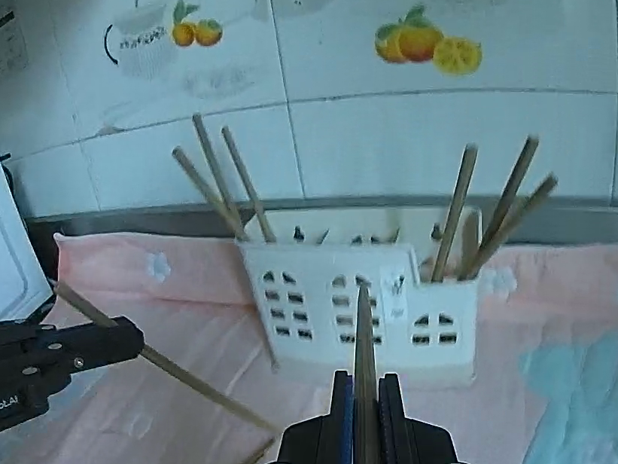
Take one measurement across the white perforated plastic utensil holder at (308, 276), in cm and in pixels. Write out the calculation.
Actual span: about 18.7 cm
Edges: (255, 298), (477, 296)
Span in the image = sqrt((477 - 255)^2 + (298 - 296)^2) = 222 px
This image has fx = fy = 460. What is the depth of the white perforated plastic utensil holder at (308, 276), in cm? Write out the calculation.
Depth = focal length * actual span / span in the image = 460 * 18.7 / 222 = 38.7 cm
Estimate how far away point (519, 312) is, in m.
0.461
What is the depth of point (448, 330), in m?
0.369
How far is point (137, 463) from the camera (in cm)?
34.7
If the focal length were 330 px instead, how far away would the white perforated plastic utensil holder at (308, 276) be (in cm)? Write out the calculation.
Depth = focal length * actual span / span in the image = 330 * 18.7 / 222 = 27.8 cm
